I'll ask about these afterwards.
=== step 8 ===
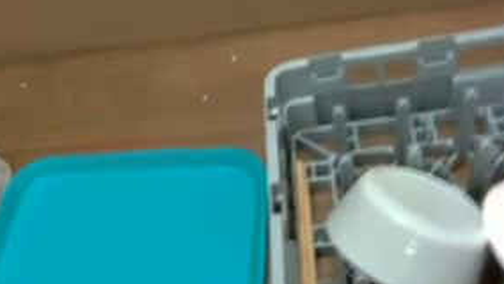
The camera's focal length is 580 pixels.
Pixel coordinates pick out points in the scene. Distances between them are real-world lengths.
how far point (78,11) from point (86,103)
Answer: 0.118 m
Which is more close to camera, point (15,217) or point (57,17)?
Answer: Point (15,217)
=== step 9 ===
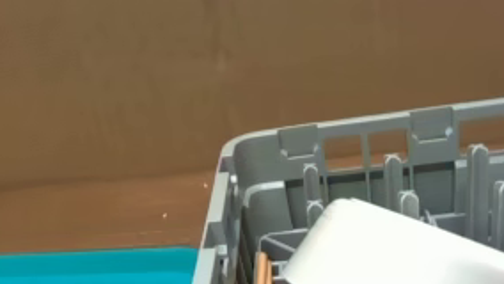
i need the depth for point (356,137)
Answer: 0.433 m
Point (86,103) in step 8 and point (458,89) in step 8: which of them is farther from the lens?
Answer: Point (86,103) in step 8
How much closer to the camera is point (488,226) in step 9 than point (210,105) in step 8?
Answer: 0.258 m
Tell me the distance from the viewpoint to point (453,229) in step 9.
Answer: 0.440 m
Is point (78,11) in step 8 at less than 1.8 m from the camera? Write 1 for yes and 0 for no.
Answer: 1
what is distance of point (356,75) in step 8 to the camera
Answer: 0.548 m
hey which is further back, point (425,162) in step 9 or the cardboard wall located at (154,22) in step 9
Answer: The cardboard wall located at (154,22) in step 9
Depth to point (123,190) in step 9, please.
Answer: 0.629 m
